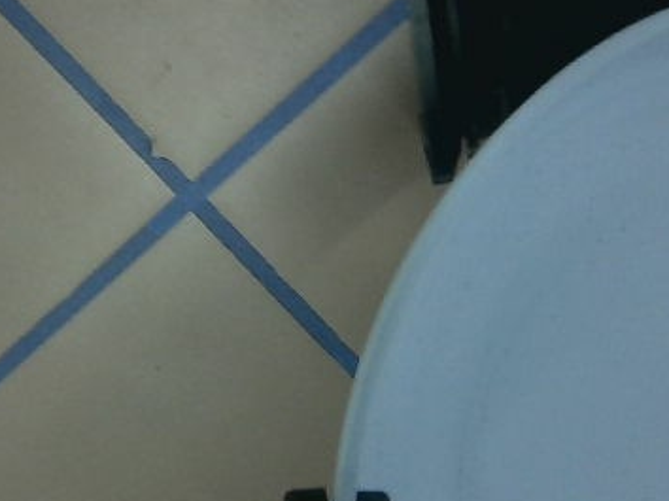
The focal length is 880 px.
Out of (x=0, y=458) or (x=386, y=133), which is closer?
(x=386, y=133)

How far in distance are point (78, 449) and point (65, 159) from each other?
0.487 feet

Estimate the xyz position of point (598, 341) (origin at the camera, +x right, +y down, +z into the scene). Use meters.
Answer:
(0.061, 0.021, 0.211)

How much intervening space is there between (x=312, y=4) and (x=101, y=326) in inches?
7.01

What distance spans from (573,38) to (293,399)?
8.25 inches

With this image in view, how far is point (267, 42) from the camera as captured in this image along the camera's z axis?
1.211 feet

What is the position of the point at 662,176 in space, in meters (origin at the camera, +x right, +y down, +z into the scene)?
(0.075, -0.017, 0.206)

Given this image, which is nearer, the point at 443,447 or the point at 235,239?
the point at 443,447

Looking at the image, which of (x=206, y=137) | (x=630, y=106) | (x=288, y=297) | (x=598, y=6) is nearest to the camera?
(x=630, y=106)

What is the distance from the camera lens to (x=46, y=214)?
1.280ft

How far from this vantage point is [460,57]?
1.124 feet

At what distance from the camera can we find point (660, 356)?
0.709ft

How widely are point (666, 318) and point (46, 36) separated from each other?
27.2cm

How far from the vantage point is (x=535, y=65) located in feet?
1.133

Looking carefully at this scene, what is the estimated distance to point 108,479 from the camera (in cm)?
43.8

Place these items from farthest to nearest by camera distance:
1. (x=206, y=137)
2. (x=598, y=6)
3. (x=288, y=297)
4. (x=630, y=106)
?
1. (x=288, y=297)
2. (x=206, y=137)
3. (x=598, y=6)
4. (x=630, y=106)

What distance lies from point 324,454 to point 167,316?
107 millimetres

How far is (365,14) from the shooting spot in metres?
0.366

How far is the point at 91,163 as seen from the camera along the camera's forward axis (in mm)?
384

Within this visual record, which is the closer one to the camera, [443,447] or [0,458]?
[443,447]

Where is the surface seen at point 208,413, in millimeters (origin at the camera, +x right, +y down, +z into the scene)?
(-62, 80, 429)

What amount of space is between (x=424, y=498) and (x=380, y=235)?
0.712 feet

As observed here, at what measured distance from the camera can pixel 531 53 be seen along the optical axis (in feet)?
1.128
